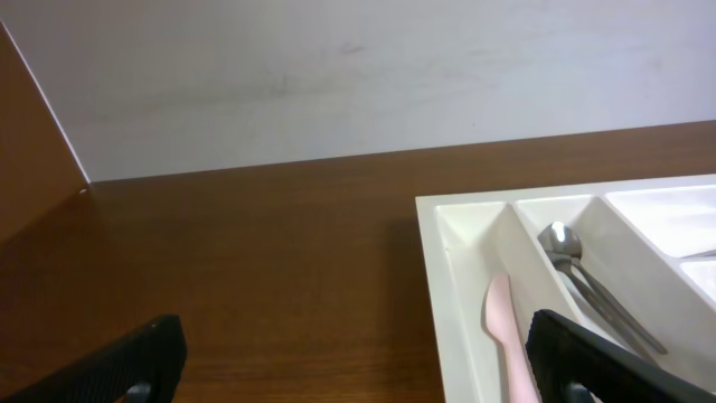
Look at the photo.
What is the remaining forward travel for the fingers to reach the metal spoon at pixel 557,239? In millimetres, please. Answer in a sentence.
The remaining forward travel before the fingers are even with the metal spoon at pixel 557,239 is 230 millimetres.

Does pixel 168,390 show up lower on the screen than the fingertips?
Yes.

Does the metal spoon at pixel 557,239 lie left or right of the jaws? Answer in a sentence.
Relative to the end effector, the metal spoon at pixel 557,239 falls on the right.

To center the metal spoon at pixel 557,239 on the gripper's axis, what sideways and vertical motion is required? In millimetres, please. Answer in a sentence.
The in-plane displacement from the gripper axis to the metal spoon at pixel 557,239 amounts to 193 millimetres right and 115 millimetres down.

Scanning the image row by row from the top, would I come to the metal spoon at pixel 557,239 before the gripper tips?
Yes.

